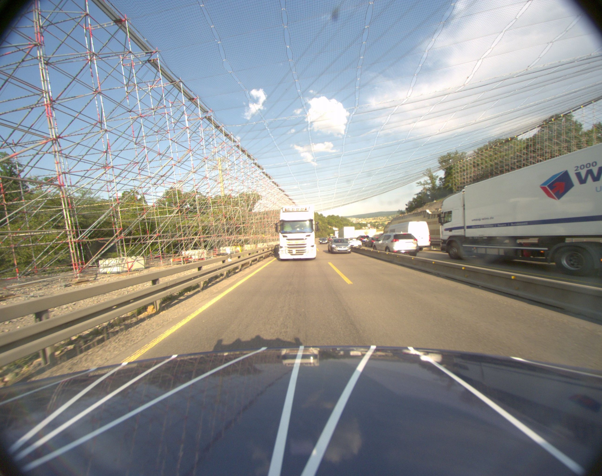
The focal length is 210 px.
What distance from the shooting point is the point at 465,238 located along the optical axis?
11.4 meters

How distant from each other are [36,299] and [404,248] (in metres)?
16.3

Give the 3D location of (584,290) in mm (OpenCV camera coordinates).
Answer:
(7546, 1344, 5661)

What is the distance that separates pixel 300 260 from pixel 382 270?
6.89 meters

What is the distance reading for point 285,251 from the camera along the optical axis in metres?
13.6

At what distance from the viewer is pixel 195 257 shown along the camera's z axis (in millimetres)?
20566

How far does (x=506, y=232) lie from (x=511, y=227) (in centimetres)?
27

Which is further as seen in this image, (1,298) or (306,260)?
(306,260)

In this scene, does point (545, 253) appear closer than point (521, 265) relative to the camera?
Yes

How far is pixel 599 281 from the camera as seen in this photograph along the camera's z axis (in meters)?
6.52

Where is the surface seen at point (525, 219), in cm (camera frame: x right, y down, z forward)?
(859, -79, 814)

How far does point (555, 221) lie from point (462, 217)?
4.30 m

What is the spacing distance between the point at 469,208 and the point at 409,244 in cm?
344

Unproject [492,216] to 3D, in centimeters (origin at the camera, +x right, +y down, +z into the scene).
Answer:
(860, -109, 957)

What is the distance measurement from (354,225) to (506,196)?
44086 millimetres

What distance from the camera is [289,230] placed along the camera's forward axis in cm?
1484

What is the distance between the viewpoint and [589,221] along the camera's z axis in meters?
6.34

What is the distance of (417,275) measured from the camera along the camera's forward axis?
842 centimetres

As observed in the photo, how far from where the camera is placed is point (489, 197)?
9686mm

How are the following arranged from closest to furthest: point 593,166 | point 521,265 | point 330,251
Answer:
point 593,166 < point 521,265 < point 330,251

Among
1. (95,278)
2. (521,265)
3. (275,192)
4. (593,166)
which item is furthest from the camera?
(275,192)

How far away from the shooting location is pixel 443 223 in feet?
42.7

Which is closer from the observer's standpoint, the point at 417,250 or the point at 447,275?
the point at 447,275
